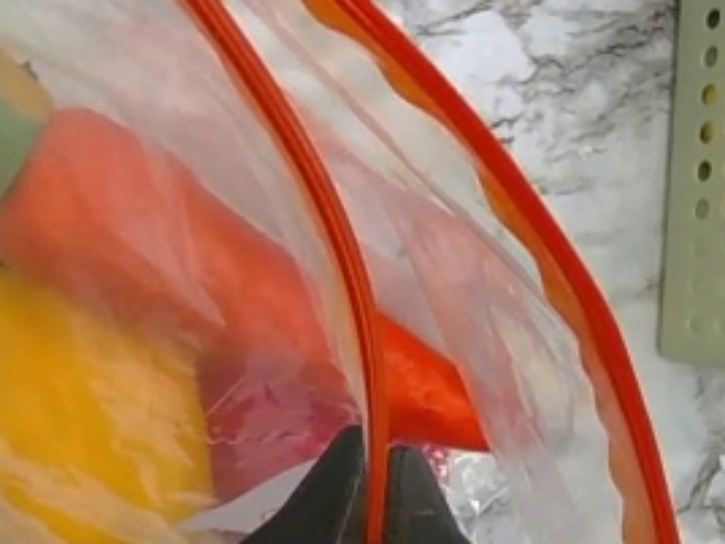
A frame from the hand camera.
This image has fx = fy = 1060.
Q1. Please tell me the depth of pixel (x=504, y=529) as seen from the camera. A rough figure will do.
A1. 39 centimetres

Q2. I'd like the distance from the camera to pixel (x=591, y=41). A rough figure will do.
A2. 41 centimetres

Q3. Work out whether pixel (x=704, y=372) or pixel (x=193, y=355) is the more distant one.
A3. Pixel (x=704, y=372)

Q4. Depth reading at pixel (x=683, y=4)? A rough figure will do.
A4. 42 centimetres

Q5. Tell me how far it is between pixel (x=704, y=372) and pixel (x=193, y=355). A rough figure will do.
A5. 27 centimetres

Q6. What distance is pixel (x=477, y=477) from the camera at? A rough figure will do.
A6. 38 centimetres

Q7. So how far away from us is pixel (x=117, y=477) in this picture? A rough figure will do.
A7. 24 centimetres

